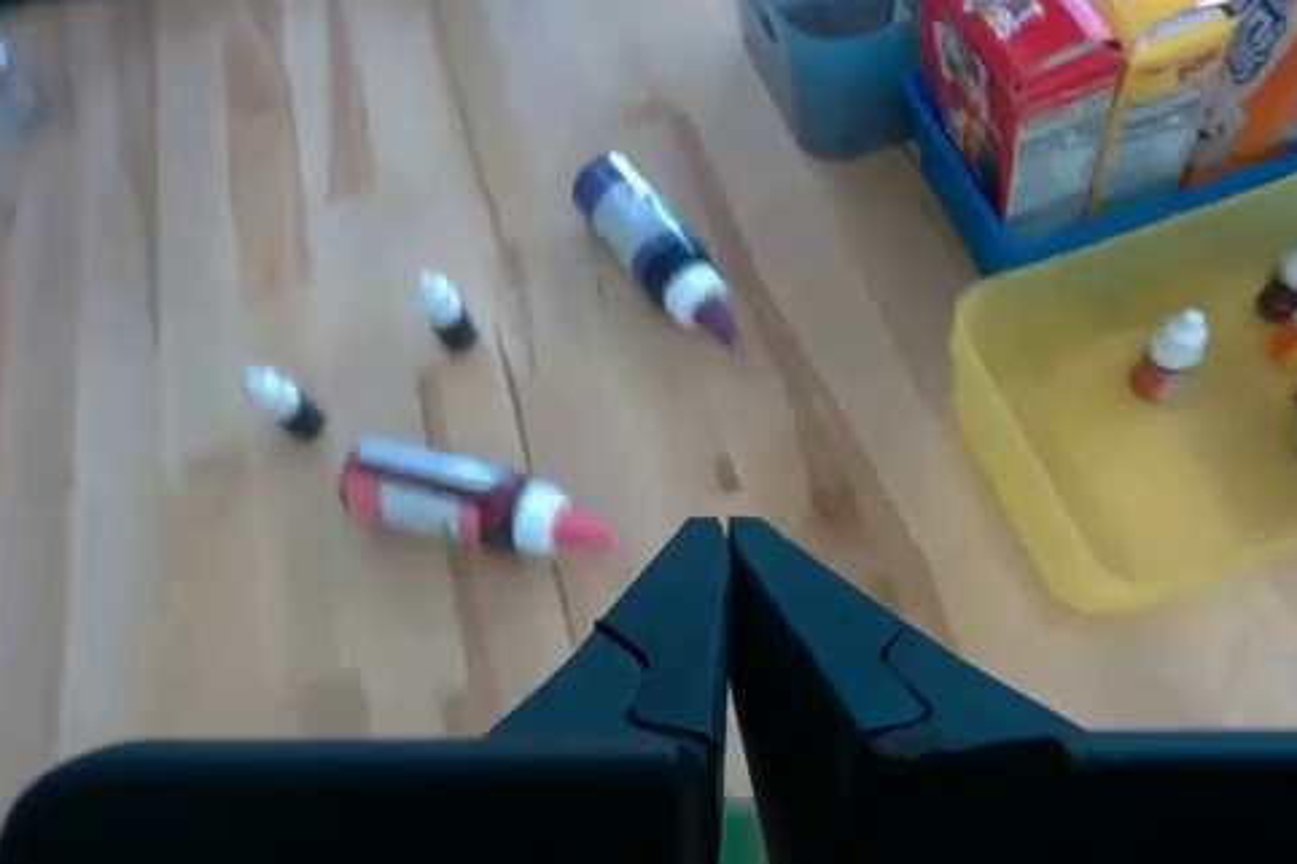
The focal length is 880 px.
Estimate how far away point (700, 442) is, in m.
0.39
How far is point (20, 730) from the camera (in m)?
0.37
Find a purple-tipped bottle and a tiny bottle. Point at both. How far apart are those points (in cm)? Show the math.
Purple-tipped bottle: at (657, 248), depth ≈ 39.8 cm
Tiny bottle: at (1174, 353), depth ≈ 33.9 cm
Difference across the image ≈ 20.8 cm
Depth difference = 39.8 - 33.9 = 5.9 cm
Distance = √(difference across the image² + depth difference²) = √(20.8² + 5.9²) = 21.6 cm
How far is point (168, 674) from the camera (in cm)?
37.4
